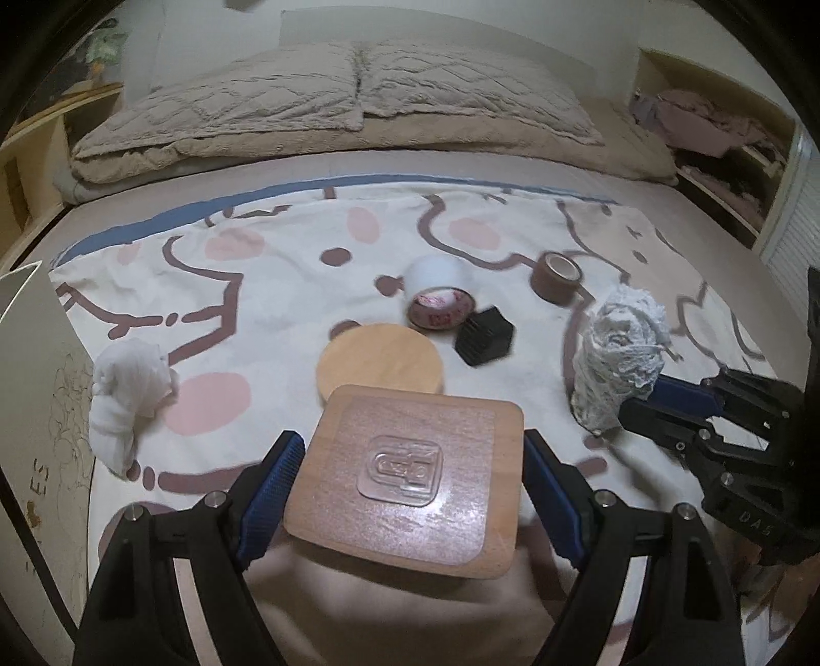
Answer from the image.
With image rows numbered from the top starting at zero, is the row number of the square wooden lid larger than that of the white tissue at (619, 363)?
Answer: Yes.
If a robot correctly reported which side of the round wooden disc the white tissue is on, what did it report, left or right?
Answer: Right.
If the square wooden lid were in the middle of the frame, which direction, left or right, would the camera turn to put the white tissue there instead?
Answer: Right.
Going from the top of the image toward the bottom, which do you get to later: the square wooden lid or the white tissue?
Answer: The square wooden lid.
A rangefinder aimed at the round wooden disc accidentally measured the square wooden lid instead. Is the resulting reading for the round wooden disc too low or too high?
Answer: Too low.
